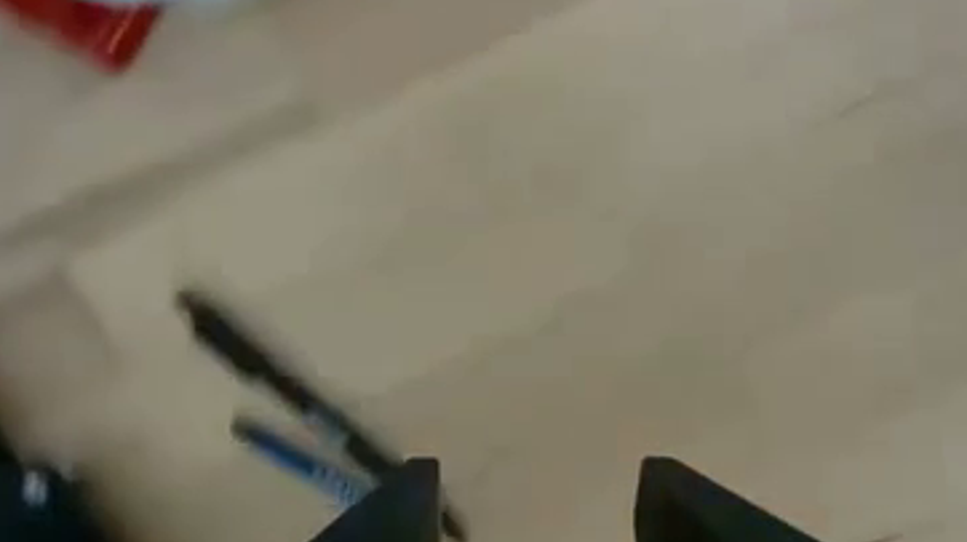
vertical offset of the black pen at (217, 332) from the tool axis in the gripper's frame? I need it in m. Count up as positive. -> -0.049
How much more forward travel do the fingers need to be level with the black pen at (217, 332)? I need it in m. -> 0.213
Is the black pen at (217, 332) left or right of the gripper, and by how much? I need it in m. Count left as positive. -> 0.100
